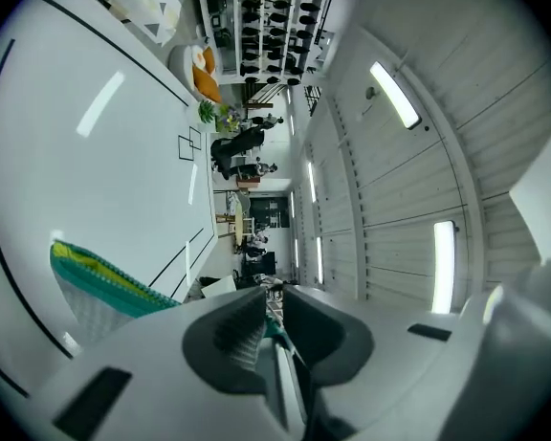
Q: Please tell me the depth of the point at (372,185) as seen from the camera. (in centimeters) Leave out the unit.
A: 218.6
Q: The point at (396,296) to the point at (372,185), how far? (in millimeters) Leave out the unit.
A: 1805
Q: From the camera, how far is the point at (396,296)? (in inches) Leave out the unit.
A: 63.7
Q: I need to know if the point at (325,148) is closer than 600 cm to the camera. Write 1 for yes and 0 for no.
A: 1
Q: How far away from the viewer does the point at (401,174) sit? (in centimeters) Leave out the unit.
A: 157.5
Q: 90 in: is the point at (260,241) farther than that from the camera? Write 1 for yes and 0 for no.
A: 1
